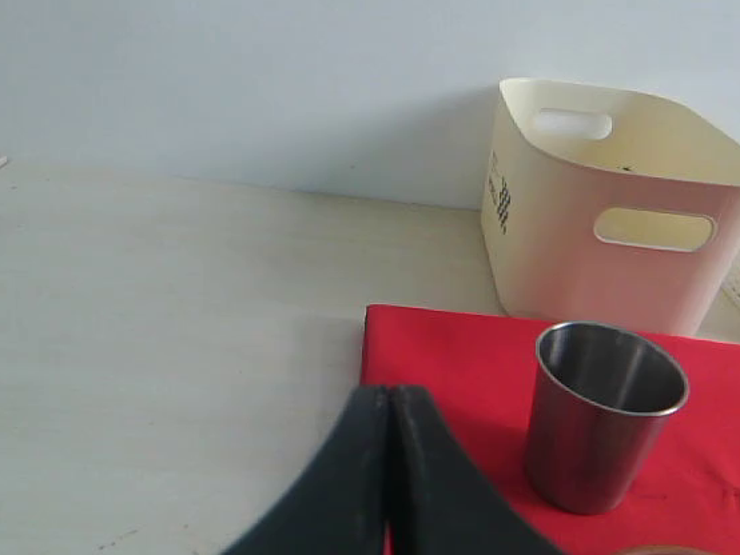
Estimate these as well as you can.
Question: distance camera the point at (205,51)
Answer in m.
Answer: 0.612 m

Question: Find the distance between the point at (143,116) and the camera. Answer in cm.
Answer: 65.0 cm

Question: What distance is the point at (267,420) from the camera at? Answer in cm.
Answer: 39.7 cm

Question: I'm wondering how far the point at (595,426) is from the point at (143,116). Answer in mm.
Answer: 524 mm

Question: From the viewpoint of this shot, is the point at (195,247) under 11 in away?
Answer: no

